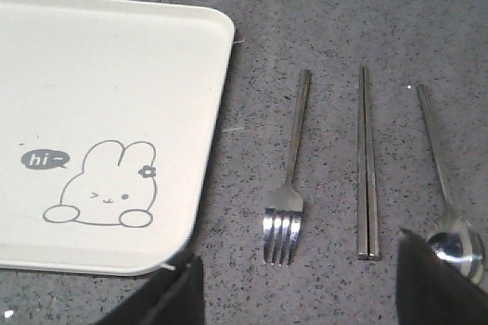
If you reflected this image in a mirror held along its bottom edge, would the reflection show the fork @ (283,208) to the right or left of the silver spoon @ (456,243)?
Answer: Left
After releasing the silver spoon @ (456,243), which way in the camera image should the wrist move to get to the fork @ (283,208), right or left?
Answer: Left
